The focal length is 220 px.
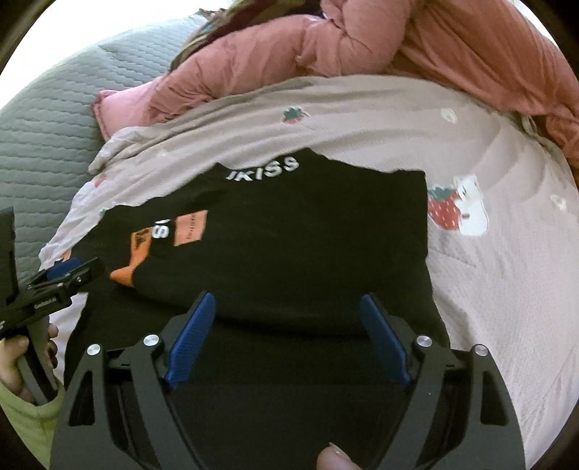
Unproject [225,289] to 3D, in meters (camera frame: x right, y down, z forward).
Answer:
(-0.049, 0.040, 0.169)

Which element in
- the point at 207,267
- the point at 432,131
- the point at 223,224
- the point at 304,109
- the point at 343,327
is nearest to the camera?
the point at 343,327

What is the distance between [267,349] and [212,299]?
0.204 feet

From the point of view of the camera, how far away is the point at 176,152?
0.40m

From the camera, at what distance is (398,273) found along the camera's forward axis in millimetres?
152

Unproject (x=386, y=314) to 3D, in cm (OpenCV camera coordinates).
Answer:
(4.5, 3.4, 8.9)

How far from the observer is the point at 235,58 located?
366mm

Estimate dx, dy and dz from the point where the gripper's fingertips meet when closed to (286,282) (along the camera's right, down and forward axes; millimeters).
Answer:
(-2, -3, 37)

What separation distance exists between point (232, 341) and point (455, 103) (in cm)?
50.7

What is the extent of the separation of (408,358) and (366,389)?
0.07m

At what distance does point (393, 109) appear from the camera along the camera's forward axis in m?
0.30

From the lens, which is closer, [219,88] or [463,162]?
[463,162]

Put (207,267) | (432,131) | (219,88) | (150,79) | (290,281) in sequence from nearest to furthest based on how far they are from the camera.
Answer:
1. (290,281)
2. (207,267)
3. (432,131)
4. (219,88)
5. (150,79)

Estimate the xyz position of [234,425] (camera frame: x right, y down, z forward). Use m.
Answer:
(-0.034, 0.119, 0.101)

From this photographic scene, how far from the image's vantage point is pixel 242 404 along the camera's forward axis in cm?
11.4

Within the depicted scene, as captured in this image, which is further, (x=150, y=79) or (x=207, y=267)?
(x=150, y=79)

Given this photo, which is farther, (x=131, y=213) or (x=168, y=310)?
(x=131, y=213)

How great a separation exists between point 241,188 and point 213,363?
0.19 meters

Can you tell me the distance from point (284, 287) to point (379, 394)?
104mm

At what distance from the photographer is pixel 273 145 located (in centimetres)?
30.2

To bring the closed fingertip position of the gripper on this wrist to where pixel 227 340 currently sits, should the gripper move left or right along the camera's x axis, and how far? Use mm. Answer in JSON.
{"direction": "left", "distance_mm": 47}

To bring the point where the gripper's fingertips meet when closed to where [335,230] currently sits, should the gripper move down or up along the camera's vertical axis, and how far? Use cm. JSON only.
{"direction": "up", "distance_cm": 4.4}

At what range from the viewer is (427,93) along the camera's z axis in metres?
0.29

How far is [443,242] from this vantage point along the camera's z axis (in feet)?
0.55

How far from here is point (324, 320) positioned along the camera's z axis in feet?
0.48

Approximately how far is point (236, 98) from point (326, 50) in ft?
0.73

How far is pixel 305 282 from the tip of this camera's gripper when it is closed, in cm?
3.8
